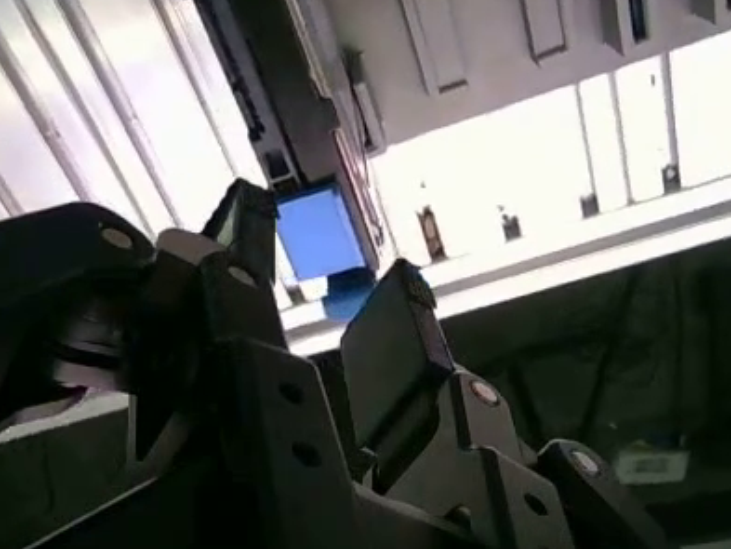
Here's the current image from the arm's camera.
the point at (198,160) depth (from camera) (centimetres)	36
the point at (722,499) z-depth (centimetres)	175
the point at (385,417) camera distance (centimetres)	13
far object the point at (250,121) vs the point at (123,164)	point at (123,164)
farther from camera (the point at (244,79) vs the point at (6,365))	point at (244,79)
